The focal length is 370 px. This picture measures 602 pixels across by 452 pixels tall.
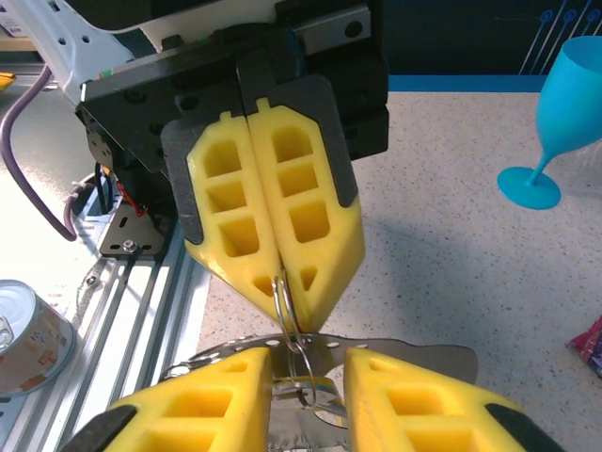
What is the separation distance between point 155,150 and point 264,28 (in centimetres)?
5.8

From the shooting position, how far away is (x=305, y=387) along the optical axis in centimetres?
9.6

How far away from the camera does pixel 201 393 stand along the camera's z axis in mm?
72

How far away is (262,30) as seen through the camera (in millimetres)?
117

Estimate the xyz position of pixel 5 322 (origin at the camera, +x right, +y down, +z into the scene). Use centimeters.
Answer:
(-22.8, 7.1, 27.9)

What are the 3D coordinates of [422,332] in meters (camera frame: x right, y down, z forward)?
(0.111, 0.095, 0.340)

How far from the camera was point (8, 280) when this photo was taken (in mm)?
302

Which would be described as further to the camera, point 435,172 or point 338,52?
point 435,172

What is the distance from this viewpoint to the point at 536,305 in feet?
1.166

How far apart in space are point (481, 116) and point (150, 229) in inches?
19.61

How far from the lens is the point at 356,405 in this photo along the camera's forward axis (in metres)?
0.074

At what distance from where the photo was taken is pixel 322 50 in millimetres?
129

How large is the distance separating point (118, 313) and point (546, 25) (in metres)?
0.746

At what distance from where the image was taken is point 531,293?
0.365 m

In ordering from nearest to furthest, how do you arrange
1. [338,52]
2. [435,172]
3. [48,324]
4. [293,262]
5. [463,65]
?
[293,262] < [338,52] < [48,324] < [435,172] < [463,65]

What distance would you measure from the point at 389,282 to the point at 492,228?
0.481 feet

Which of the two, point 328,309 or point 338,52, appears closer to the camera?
point 328,309

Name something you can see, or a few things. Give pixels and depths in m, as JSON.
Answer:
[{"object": "can", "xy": [26, 341], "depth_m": 0.277}]
